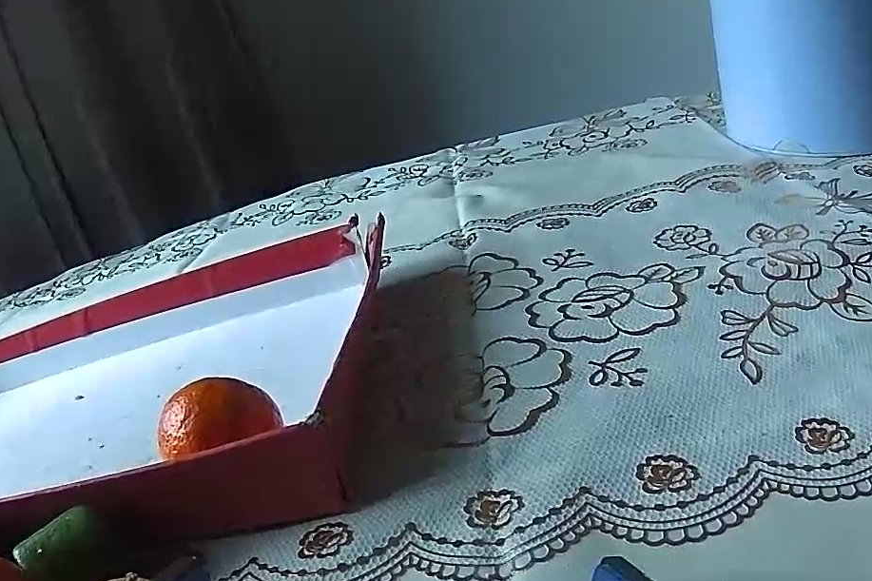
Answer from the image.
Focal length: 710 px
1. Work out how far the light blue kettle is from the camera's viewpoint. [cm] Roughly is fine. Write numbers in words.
Thirty-five centimetres.
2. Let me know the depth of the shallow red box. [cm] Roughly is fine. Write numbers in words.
Thirty-five centimetres.
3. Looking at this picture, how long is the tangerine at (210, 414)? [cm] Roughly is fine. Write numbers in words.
Four centimetres.
